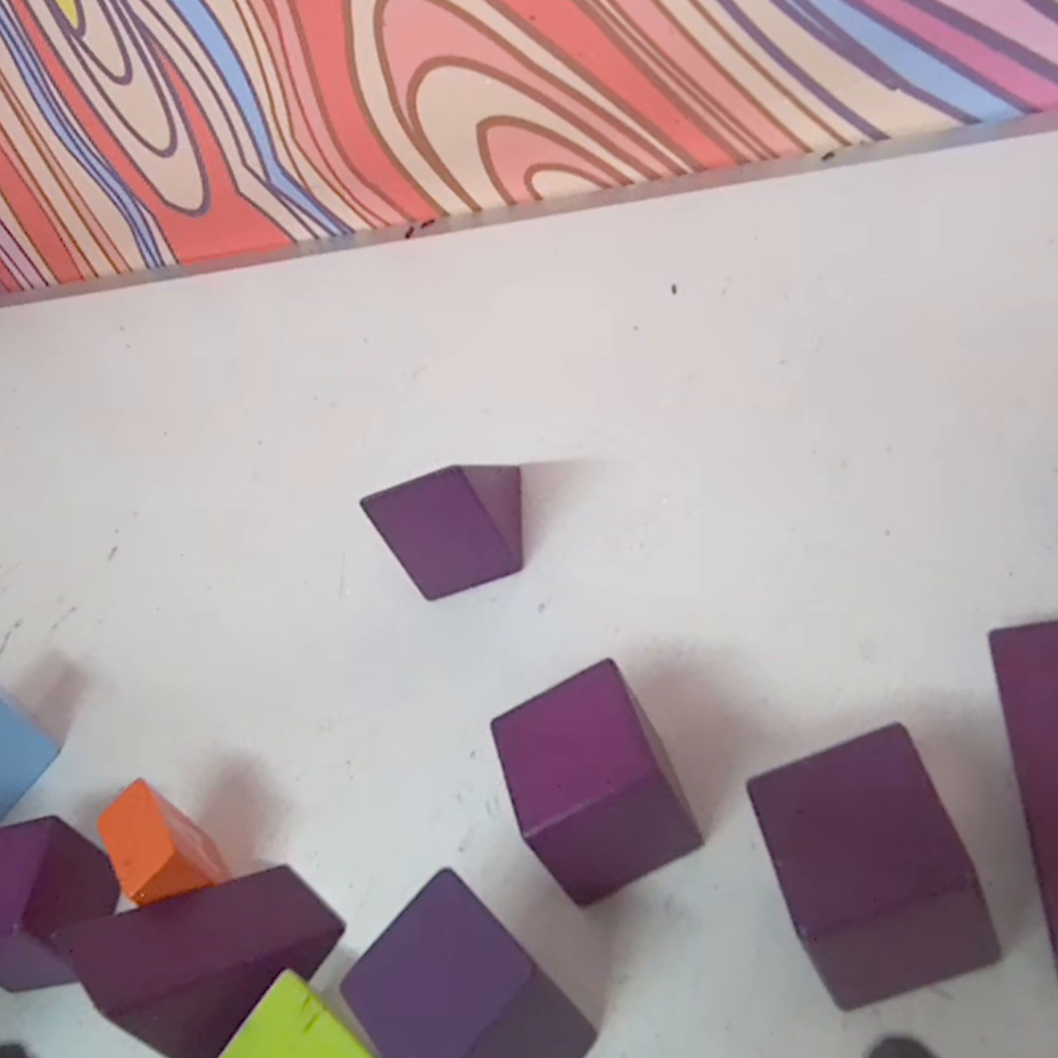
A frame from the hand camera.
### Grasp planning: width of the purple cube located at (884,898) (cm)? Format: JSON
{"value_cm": 2.9}

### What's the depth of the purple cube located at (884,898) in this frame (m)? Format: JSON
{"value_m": 0.171}

